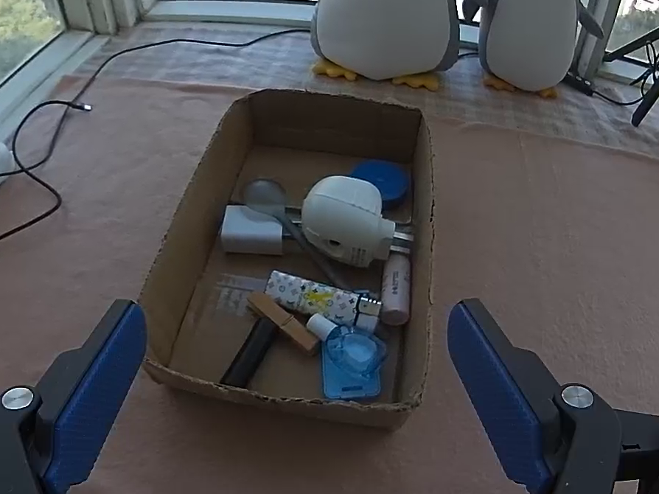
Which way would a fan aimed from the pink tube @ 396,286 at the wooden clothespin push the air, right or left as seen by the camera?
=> left
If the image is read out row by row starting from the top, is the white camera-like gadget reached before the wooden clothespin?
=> yes
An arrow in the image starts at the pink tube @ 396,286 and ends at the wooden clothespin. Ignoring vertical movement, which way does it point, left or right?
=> left
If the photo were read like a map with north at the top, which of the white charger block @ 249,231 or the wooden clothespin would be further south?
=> the wooden clothespin
